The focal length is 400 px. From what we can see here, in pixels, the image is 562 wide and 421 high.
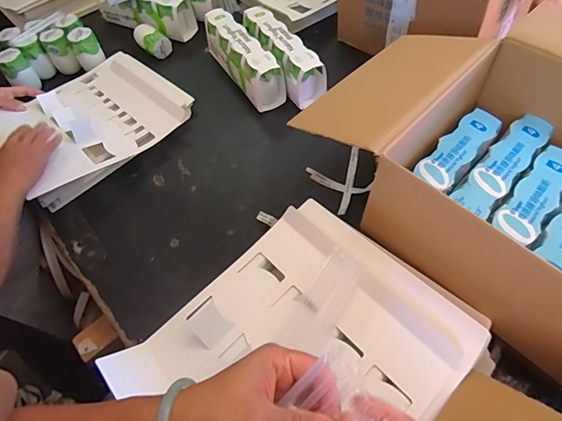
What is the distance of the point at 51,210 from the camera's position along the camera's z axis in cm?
71.0

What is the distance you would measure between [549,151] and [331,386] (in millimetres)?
503

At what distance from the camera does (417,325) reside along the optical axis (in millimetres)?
454

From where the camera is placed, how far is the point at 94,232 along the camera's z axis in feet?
2.238

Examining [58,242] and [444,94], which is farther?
[58,242]

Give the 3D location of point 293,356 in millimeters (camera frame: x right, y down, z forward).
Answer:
(10, 113, 325)

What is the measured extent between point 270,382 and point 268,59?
2.004ft

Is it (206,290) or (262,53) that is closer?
(206,290)

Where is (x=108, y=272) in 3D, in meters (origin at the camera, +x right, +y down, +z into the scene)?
(-0.269, 0.094, 0.637)

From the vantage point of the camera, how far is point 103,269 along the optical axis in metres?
0.640

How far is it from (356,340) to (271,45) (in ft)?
1.982

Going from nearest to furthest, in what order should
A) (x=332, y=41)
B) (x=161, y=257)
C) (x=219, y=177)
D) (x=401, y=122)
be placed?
(x=401, y=122)
(x=161, y=257)
(x=219, y=177)
(x=332, y=41)

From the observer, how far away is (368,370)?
456mm

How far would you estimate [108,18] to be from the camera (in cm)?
99.8

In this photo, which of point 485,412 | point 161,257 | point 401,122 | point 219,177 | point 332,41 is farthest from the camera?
point 332,41

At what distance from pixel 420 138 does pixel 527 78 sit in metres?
0.219

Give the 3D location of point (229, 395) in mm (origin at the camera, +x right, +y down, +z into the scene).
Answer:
(-37, 133, 307)

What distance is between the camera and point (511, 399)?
15.38 inches

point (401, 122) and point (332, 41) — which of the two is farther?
point (332, 41)

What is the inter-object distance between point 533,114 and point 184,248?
605 millimetres

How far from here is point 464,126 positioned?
1.987 ft

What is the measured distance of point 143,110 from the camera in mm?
786

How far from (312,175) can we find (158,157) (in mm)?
305
